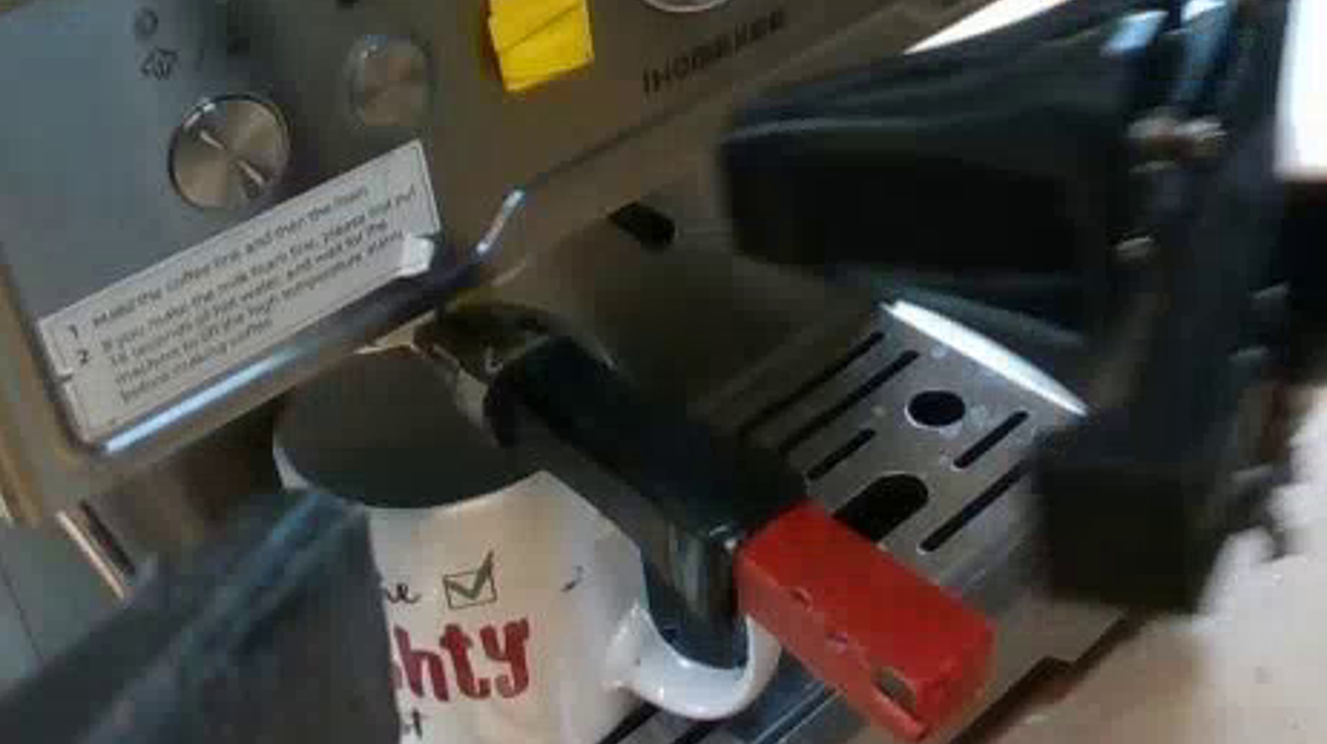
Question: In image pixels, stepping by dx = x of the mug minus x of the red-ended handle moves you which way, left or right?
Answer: Left

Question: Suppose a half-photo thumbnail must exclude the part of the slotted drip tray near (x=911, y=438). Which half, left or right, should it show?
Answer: Left

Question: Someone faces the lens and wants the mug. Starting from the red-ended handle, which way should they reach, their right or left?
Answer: Right

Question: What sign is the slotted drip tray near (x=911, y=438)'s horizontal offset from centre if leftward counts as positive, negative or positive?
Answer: Negative

